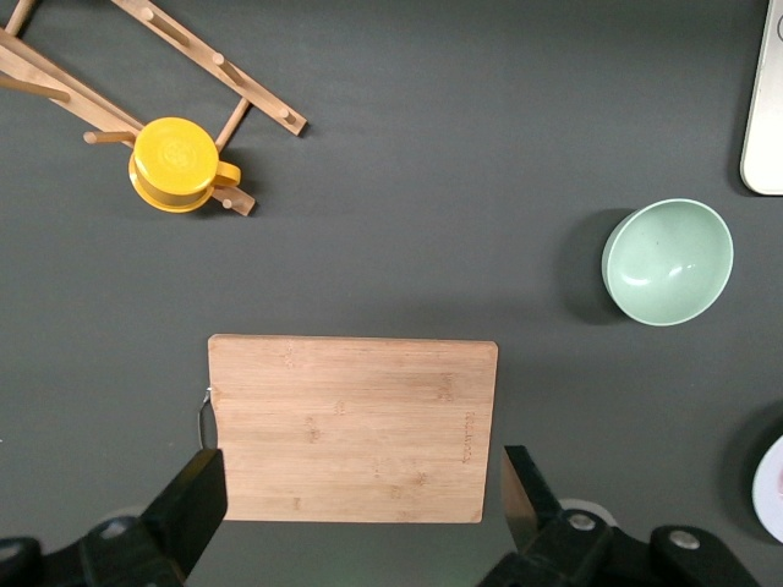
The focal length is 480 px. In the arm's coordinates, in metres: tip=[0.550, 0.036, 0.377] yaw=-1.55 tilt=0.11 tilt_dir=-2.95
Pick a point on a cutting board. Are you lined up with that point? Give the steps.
Cutting board: at (352, 428)
Where the gripper would land: (379, 286)
Offset right in the image ~ -0.037 m
Offset up in the image ~ -0.170 m
Image right, in the arm's axes = (cos(yaw), sin(yaw)) = (cos(-1.55), sin(-1.55)) = (0.021, -1.000)
Image up, in the arm's axes = (-sin(yaw), cos(yaw)) = (1.000, 0.021)
Move = offset right * image right + offset up * image up = -0.037 * (0.021, -1.000) + (-0.170) * (1.000, 0.021) = (-0.171, 0.033) m
New position = tip + move = (0.550, 0.036) + (-0.171, 0.033) = (0.379, 0.069) m
Length of the move = sqrt((-0.171)**2 + 0.033**2) = 0.174 m
Lined up (within 0.02 m)? 0.174 >= 0.02, so no
